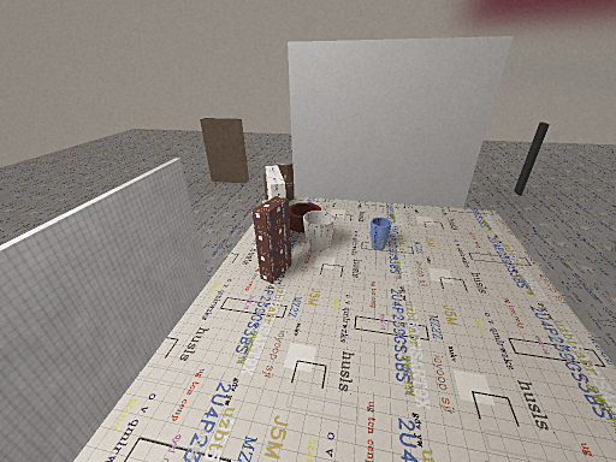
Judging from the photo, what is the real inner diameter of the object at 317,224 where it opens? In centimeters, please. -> Approx. 7 cm.
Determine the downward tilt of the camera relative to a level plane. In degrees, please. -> Approx. 31°.
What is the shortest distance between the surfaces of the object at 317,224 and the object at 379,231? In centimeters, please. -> Approx. 9 cm.
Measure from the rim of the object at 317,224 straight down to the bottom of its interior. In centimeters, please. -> Approx. 8 cm.
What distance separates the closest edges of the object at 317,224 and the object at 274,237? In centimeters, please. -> Approx. 7 cm.
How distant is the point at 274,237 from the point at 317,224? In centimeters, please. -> Approx. 20 cm.
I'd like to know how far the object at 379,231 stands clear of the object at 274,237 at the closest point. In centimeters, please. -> Approx. 21 cm.
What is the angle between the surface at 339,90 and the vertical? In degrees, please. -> Approx. 0°.
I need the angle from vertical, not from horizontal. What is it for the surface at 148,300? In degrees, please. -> Approx. 0°.
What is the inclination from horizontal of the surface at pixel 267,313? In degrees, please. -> Approx. 0°.
